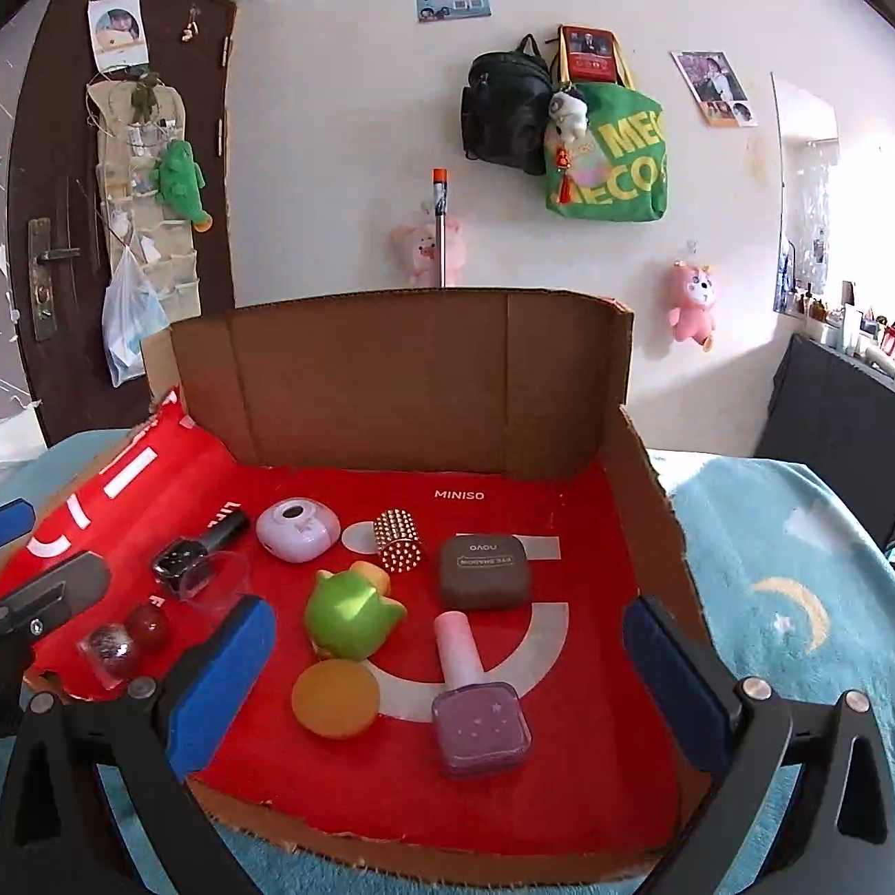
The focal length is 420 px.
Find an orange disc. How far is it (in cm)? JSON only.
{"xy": [337, 697], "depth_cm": 15.0}
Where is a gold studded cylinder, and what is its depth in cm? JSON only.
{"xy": [400, 539], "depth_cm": 23.3}
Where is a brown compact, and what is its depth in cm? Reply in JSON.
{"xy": [485, 572], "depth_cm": 21.1}
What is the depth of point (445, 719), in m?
0.141
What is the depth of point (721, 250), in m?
0.912
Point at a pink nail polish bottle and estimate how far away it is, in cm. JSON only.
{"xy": [478, 703], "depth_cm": 14.5}
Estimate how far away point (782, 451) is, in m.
1.056
